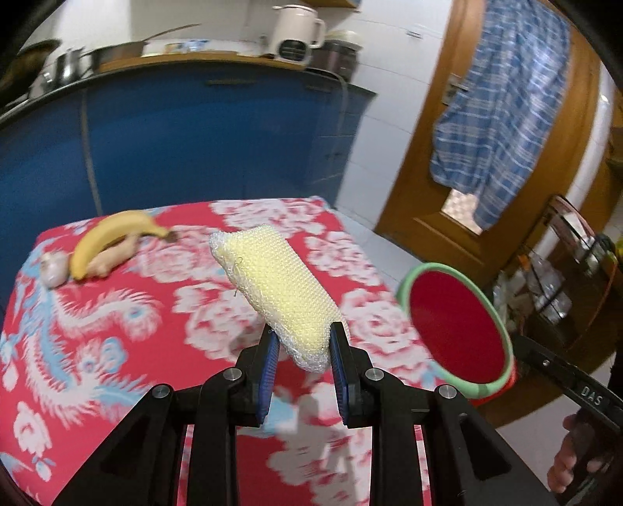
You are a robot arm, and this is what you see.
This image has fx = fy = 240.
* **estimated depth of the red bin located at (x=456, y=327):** 0.423 m
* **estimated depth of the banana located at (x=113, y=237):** 0.244 m
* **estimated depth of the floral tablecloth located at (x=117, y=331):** 0.180 m
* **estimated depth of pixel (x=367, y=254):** 1.264 m
